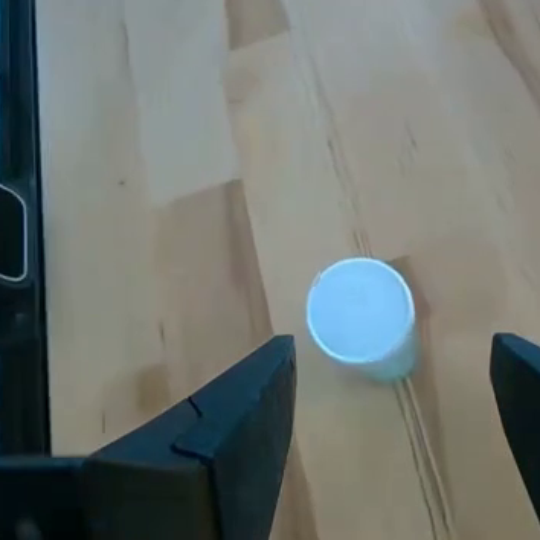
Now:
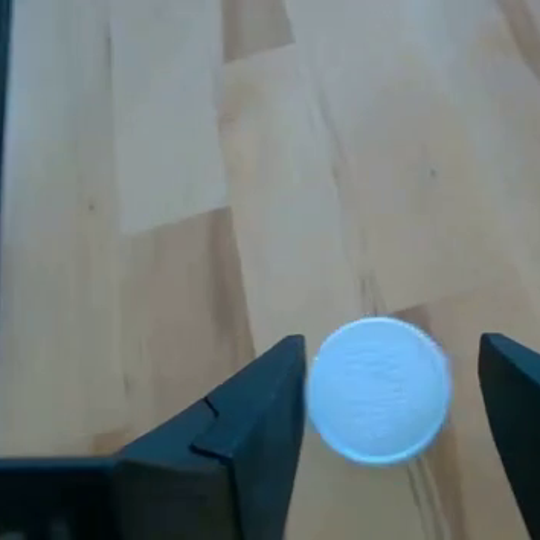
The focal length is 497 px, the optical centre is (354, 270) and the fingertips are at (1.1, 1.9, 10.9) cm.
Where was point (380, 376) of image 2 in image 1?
[364, 305]
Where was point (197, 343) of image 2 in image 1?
[218, 298]
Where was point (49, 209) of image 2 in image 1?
[84, 186]
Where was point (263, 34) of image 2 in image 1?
[263, 23]
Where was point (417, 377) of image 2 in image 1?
[392, 306]
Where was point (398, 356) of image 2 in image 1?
[377, 289]
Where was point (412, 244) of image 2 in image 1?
[397, 205]
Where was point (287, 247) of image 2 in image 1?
[291, 212]
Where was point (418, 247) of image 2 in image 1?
[402, 207]
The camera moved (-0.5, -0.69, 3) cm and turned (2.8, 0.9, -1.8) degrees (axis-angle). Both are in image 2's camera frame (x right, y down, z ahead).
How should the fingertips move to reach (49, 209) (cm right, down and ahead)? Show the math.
In image 1: (84, 186)
Lens distortion: small
With the camera's turn undone = (84, 186) rotated by (-2.8, -0.9, 1.8) degrees = (78, 202)
Disparity in x = 78 - 49 = 29 px
Pixels from centre = 78 - 354 = -276 px
Depth = (focal length · move right - pixels from centre · move ahead) / disparity = (497 · (-0.5) - (-276) · 3) / 29 = (-248.5 - (-828)) / 29 = 579.5 / 29 = 20.0 cm
Right of the camera = (x - centre x) · depth / focal length = (49 - 354) · 20.0 / 497 = -12.3 cm
Down from the camera = (y - centre y) · depth / focal length = (209 - 270) · 20.0 / 497 = -2.5 cm
Offset = (right, down, depth) - fingertips = (-12.3, -2.5, 20.0) - (1.1, 1.9, 10.9) = (-13.4, -4.4, 9.1) cm
Between the fingers? no
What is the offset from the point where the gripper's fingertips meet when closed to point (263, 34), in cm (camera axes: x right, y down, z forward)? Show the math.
In image 1: (263, 23)
Lens distortion: small
With the camera's turn undone = (263, 23) rotated by (-2.8, -0.9, 1.8) degrees = (264, 49)
Disparity in y = 49 - 34 = 15 px
Pixels from centre = 49 - 270 = -221 px
Depth = (focal length · move down - pixels from centre · move ahead) / disparity = (497 · (-0.69) - (-221) · 3) / 15 = (-342.93 - (-663)) / 15 = 320.07 / 15 = 21.3 cm
Right of the camera = (x - centre x) · depth / focal length = (263 - 354) · 21.3 / 497 = -3.9 cm
Down from the camera = (y - centre y) · depth / focal length = (34 - 270) · 21.3 / 497 = -10.1 cm
Offset = (right, down, depth) - fingertips = (-3.9, -10.1, 21.3) - (1.1, 1.9, 10.9) = (-5.0, -12.0, 10.4) cm
Between the fingers? no
